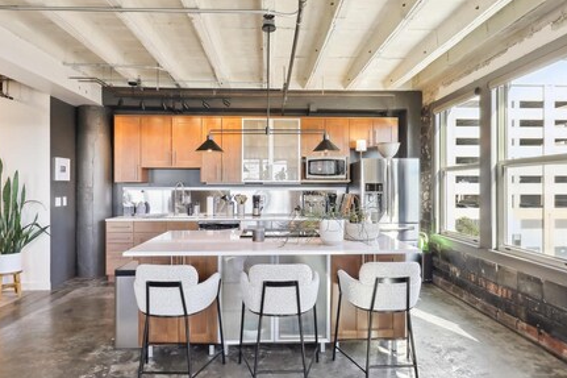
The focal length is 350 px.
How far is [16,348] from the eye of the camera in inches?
124

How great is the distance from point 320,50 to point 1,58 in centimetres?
326

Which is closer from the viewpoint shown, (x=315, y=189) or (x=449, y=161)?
(x=449, y=161)

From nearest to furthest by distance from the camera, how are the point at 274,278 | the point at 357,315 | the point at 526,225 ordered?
the point at 274,278 < the point at 357,315 < the point at 526,225

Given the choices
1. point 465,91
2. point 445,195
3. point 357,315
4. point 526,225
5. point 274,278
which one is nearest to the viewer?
point 274,278

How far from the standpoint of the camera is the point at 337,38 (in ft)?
12.8

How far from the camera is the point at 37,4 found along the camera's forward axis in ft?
9.65

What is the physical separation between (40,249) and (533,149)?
244 inches

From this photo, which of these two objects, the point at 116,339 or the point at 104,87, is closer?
the point at 116,339

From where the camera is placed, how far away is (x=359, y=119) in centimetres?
578

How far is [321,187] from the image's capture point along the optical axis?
5.99 meters

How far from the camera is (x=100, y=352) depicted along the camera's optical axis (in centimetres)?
306

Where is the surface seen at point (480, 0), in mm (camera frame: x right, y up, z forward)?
(1652, 1574, 2931)

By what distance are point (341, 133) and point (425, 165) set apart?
140cm

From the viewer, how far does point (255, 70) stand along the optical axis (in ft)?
16.3

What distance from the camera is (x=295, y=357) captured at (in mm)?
2956

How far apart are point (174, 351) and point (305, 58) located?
3608 millimetres

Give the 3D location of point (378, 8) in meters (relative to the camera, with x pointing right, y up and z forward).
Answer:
(0.88, 1.67, 3.24)

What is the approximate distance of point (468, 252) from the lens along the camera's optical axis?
4310 mm

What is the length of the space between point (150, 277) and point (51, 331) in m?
1.97

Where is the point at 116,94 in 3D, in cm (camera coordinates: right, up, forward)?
(-266, 151, 562)

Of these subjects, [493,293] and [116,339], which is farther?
[493,293]

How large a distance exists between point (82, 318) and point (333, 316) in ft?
9.05
